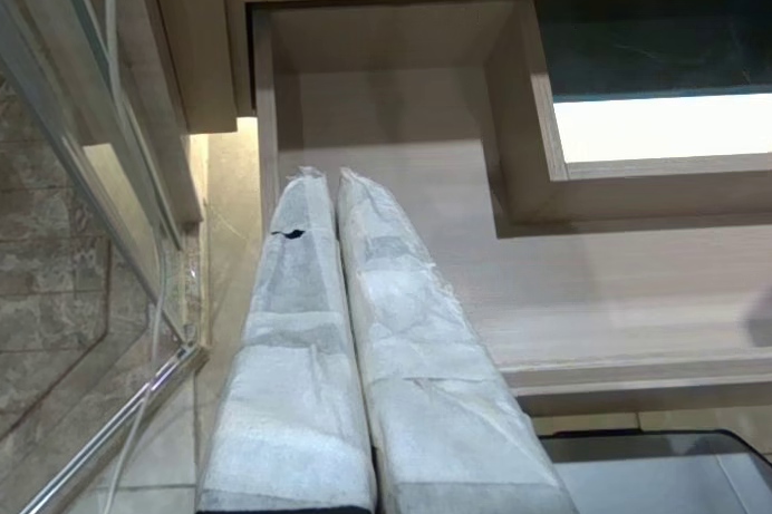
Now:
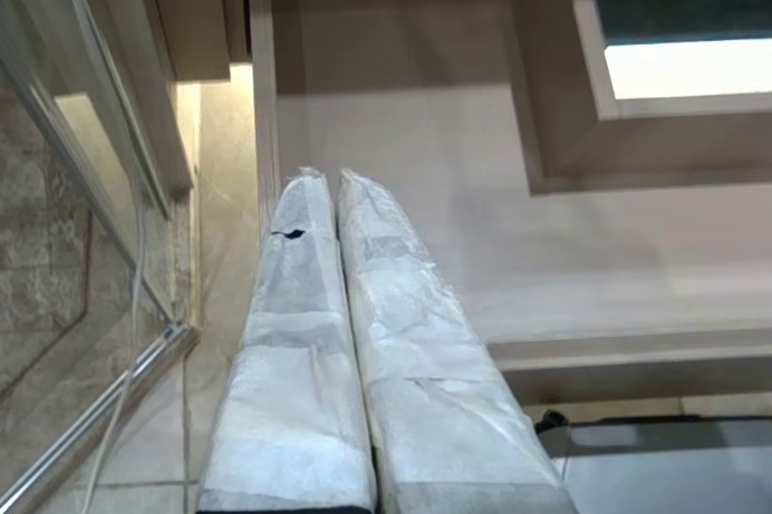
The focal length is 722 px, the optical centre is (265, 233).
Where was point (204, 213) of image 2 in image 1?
[213, 243]
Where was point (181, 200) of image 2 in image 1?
[191, 231]
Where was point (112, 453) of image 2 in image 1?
[131, 459]
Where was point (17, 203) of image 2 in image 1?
[43, 233]
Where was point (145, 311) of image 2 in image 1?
[160, 333]
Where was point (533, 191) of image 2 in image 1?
[500, 234]
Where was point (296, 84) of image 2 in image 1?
[295, 139]
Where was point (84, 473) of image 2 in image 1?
[106, 476]
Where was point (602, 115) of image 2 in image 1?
[553, 177]
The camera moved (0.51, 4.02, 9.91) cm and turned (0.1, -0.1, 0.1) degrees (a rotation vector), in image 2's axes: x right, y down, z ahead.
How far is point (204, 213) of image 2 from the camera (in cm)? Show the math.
In image 1: (213, 243)
Lens distortion: small
Without the rotation = (213, 243) rotated by (-0.1, 0.1, -0.1) degrees = (214, 244)
Disparity in y = 244 - 213 = 31 px
Pixels from centre = 244 - 233 = 11 px
Depth = (focal length * move down - pixels from centre * move ahead) / disparity = (722 * 4.02 - 11 * 9.91) / 31 = (2902.44 - 109.01) / 31 = 2793.43 / 31 = 90.1 cm
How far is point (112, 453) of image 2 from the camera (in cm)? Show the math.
In image 1: (131, 459)
Lens distortion: small
Without the rotation = (131, 459) rotated by (-0.1, 0.1, -0.1) degrees = (133, 461)
Disparity in x = 133 - 112 = 21 px
Pixels from centre = 133 - 265 = -132 px
Depth = (focal length * move right - pixels from centre * move ahead) / disparity = (722 * 0.51 - (-132) * 9.91) / 21 = (368.22 - (-1308.12)) / 21 = 1676.34 / 21 = 79.8 cm
